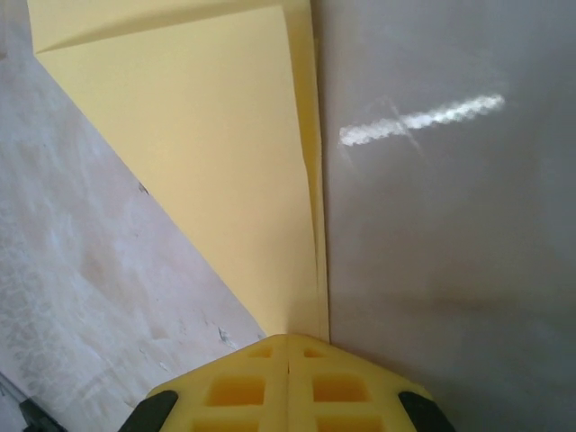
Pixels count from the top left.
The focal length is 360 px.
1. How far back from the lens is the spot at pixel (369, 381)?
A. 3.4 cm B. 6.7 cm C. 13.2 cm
B
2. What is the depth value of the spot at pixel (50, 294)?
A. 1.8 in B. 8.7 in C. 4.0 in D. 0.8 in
B
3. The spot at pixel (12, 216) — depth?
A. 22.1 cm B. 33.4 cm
A
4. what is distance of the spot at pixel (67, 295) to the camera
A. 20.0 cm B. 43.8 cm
A
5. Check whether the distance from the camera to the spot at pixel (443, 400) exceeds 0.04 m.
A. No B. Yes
B
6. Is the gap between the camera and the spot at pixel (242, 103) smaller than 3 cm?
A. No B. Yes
A
